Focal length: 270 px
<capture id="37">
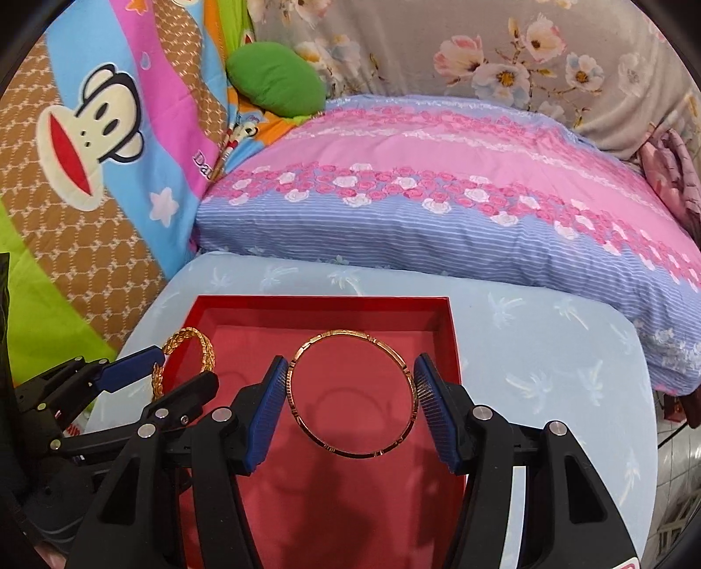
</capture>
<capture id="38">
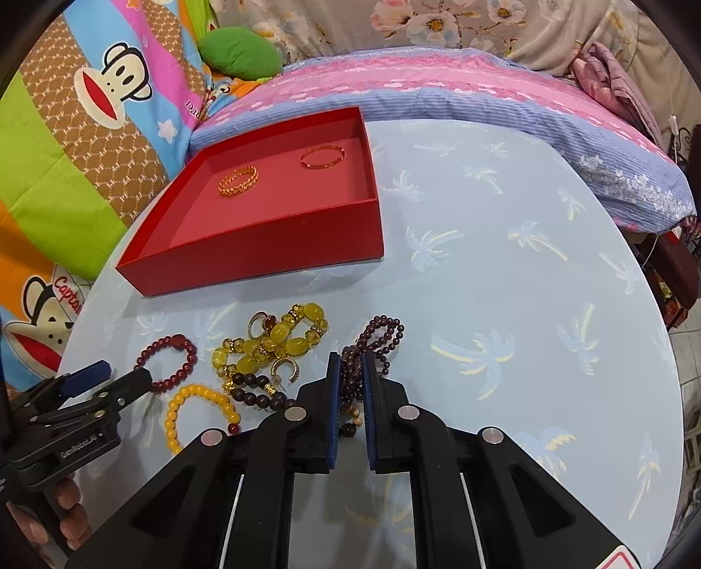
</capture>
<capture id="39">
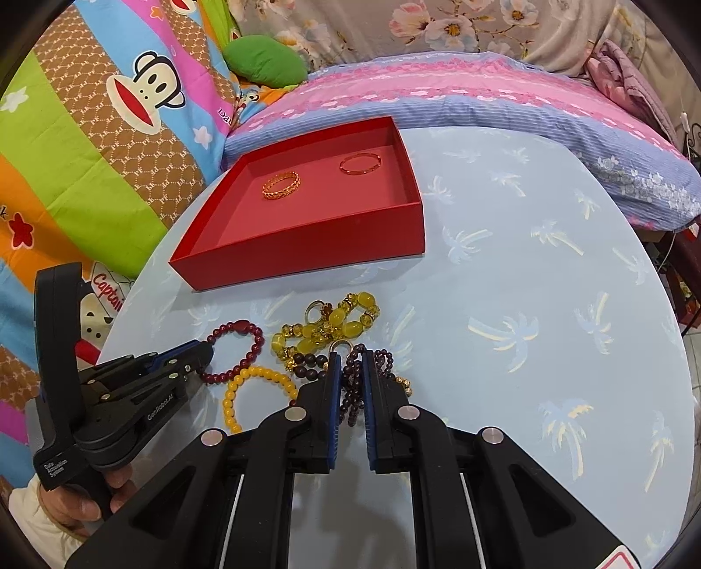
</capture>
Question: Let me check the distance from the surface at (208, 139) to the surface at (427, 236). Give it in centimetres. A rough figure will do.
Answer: 53 centimetres

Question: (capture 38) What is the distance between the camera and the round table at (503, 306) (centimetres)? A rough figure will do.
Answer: 15 centimetres

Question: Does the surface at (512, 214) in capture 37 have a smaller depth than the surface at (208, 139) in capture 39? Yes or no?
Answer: yes

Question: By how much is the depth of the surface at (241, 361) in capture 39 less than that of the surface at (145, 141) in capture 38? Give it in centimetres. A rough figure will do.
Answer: 14 centimetres

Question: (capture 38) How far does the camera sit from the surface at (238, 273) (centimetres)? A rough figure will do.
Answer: 20 centimetres

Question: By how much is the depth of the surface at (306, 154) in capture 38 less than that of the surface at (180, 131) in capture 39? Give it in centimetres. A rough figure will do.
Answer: 7 centimetres

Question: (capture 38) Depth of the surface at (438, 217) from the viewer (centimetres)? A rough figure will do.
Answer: 21 centimetres

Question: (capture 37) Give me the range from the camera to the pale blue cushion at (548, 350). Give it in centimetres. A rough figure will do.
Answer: 21 centimetres

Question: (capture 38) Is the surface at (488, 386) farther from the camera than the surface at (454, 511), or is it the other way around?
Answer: the surface at (488, 386)

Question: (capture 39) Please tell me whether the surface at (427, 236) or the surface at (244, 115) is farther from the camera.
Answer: the surface at (244, 115)

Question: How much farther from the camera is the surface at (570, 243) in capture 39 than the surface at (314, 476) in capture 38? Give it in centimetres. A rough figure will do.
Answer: 6 centimetres

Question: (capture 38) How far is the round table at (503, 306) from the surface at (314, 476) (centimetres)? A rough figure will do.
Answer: 15 centimetres

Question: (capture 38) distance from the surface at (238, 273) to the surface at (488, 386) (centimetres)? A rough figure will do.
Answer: 19 centimetres

